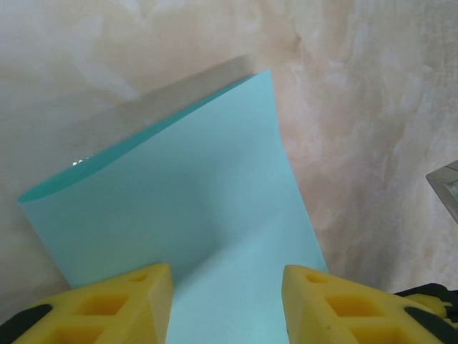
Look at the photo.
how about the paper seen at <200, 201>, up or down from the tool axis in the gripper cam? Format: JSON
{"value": "up"}
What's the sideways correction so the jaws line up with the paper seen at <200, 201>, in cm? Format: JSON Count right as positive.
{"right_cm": -0.9}
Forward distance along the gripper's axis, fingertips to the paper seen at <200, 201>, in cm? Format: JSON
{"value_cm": 1.8}
